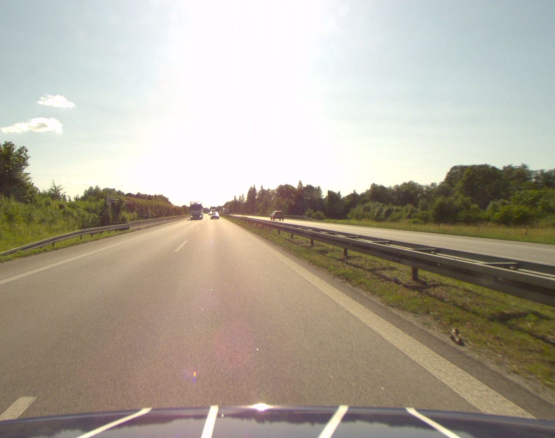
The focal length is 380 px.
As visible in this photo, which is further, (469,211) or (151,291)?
(469,211)

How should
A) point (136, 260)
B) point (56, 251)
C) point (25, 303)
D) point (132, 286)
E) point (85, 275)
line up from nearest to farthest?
point (25, 303) → point (132, 286) → point (85, 275) → point (136, 260) → point (56, 251)

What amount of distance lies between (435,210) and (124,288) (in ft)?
257

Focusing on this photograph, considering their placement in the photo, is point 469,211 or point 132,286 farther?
point 469,211

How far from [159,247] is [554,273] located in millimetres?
14257

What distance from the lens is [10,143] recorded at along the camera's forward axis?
83.4 feet

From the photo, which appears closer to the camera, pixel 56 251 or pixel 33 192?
pixel 56 251

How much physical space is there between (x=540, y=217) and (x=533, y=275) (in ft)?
210

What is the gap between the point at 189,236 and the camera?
24746mm

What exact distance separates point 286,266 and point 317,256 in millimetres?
1517

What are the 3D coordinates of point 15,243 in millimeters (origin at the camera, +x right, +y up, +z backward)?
(-14380, -1323, -18625)

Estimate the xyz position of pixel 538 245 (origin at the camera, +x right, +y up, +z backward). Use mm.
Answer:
(11579, -1224, -19936)

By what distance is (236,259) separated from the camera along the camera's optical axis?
1272cm

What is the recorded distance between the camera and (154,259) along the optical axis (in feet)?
42.6

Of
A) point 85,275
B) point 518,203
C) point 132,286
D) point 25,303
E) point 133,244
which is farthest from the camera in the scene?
point 518,203

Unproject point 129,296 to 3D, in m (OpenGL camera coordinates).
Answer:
(-3.06, -1.57, -7.33)

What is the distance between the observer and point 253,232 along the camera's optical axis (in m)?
27.1

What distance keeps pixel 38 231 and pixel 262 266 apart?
18673mm

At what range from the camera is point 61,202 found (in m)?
31.4

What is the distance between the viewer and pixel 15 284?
876 cm

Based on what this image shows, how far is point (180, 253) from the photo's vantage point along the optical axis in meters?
14.9

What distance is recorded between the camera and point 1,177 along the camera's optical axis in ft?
78.4

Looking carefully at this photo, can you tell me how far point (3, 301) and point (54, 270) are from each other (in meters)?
4.27
